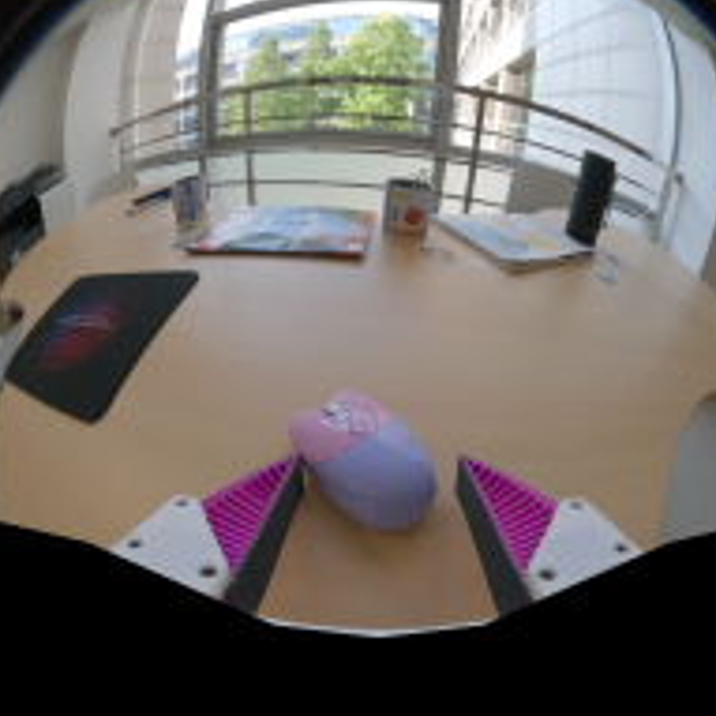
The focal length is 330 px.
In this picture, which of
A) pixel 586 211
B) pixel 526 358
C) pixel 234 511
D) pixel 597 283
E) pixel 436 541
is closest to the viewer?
pixel 234 511

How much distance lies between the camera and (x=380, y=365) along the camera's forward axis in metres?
0.277

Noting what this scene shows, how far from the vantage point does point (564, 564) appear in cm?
6.2

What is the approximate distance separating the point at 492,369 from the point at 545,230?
46.6 centimetres

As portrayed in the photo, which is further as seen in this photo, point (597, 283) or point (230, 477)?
point (597, 283)

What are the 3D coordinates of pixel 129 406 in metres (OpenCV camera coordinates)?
(-0.198, 0.045, 0.229)

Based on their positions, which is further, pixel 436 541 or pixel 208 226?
pixel 208 226

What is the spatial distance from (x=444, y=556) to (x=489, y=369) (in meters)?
0.171

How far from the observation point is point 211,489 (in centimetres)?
18.9

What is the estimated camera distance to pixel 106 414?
0.220 meters

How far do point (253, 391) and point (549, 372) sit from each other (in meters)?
0.265

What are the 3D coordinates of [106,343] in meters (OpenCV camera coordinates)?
(-0.282, -0.012, 0.283)

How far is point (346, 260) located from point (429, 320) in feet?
0.506

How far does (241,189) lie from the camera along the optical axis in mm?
1840

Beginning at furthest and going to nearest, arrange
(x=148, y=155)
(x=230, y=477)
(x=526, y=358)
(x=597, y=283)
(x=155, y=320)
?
(x=148, y=155)
(x=597, y=283)
(x=155, y=320)
(x=526, y=358)
(x=230, y=477)

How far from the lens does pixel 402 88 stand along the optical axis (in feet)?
4.245

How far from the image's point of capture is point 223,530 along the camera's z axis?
9.1 centimetres

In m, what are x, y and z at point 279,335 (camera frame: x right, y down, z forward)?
(-0.074, -0.021, 0.303)

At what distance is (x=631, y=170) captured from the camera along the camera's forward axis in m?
1.171

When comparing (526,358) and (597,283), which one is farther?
(597,283)

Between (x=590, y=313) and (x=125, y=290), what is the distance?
2.077 feet

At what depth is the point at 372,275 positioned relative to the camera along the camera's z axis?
388 mm

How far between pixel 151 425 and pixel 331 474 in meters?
0.160
